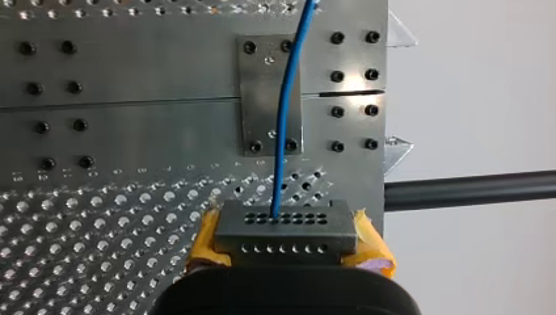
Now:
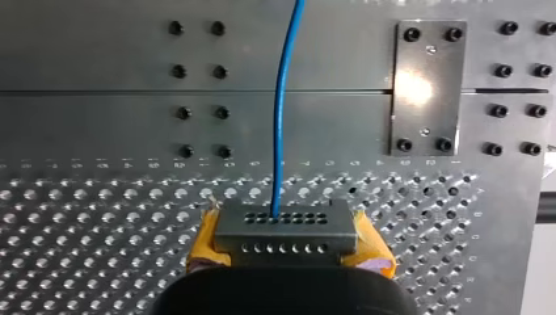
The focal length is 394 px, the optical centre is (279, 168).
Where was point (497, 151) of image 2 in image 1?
[339, 148]
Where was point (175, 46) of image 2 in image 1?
[28, 65]
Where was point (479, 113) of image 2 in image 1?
[320, 115]
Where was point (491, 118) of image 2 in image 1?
[331, 119]
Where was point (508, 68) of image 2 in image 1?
[340, 74]
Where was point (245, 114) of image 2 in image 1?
[103, 126]
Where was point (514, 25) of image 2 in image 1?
[341, 35]
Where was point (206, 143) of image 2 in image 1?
[67, 155]
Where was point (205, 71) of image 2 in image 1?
[60, 87]
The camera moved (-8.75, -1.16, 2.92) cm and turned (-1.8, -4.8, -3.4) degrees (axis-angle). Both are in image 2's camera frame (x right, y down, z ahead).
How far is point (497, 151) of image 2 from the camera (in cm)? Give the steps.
Same point in image 1: (339, 148)
Lens distortion: small
Corrected for the turn = (339, 148) rotated by (1.8, 4.8, 3.4) degrees = (375, 140)
Disparity in x = 375 - 497 = -122 px
Pixels from centre = 375 - 279 = 96 px
Depth = (focal length · move right - pixels from centre · move ahead) / disparity = (394 · (-8.75) - 96 · 2.92) / (-122) = (-3447.5 - 280.32) / (-122) = -3727.82 / (-122) = 30.6 cm
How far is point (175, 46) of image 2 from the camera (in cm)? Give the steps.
Same point in image 1: (28, 65)
Lens distortion: small
Corrected for the turn = (28, 65) rotated by (1.8, 4.8, 3.4) degrees = (77, 44)
Disparity in x = 77 - 175 = -98 px
Pixels from centre = 77 - 279 = -202 px
Depth = (focal length · move right - pixels from centre · move ahead) / disparity = (394 · (-8.75) - (-202) · 2.92) / (-98) = (-3447.5 - (-589.84)) / (-98) = -2857.66 / (-98) = 29.2 cm
